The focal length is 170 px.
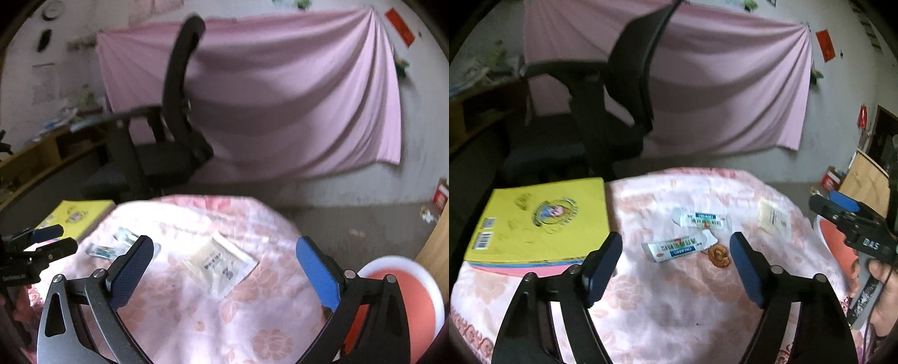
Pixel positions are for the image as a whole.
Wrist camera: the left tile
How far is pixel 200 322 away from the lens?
0.12 m

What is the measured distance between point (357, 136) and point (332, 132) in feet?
0.62

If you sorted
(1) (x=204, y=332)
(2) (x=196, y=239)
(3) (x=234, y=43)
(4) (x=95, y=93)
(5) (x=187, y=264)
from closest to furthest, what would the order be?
(1) (x=204, y=332)
(5) (x=187, y=264)
(2) (x=196, y=239)
(3) (x=234, y=43)
(4) (x=95, y=93)

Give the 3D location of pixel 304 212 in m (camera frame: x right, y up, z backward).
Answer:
(0.547, -0.166, -1.052)

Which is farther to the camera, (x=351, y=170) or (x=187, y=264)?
(x=351, y=170)

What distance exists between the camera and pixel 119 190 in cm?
45.5

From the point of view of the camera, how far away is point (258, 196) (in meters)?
1.08

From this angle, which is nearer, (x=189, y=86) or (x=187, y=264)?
(x=187, y=264)

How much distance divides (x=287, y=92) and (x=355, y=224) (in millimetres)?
915

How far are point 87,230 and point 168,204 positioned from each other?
15.8 centimetres

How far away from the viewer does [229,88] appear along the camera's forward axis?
0.76m

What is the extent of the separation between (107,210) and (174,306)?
0.24 metres

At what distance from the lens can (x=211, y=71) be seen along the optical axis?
2.401ft

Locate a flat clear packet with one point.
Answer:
(221, 268)

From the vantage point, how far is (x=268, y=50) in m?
0.64

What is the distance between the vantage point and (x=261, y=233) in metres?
0.21

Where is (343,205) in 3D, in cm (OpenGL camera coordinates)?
(87.7, -13.3, -102.5)

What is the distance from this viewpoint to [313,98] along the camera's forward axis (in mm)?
723
